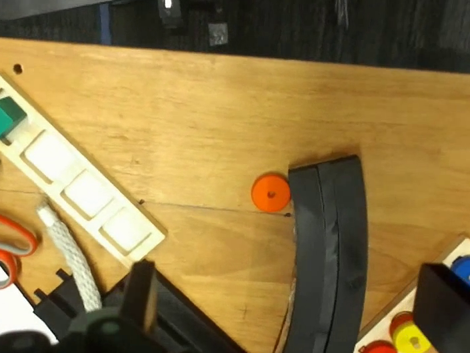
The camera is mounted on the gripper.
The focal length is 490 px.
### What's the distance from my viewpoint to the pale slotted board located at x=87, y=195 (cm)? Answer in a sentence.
The depth of the pale slotted board located at x=87, y=195 is 48.3 cm.

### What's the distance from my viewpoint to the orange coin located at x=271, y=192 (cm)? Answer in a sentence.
The depth of the orange coin located at x=271, y=192 is 47.2 cm.

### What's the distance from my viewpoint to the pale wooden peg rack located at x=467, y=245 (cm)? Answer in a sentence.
The depth of the pale wooden peg rack located at x=467, y=245 is 48.3 cm.

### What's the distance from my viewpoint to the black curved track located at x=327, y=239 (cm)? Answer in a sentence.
The depth of the black curved track located at x=327, y=239 is 45.5 cm.

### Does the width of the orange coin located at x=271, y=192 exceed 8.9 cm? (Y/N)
N

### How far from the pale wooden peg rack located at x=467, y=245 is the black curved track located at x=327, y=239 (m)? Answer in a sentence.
Measured point to point, the black curved track located at x=327, y=239 and the pale wooden peg rack located at x=467, y=245 are 0.148 m apart.

